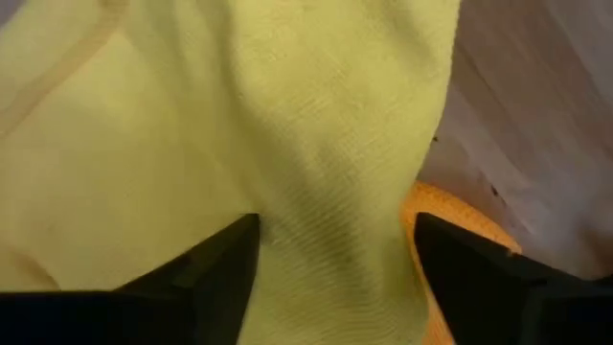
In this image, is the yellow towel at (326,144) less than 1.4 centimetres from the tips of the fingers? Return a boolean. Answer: False
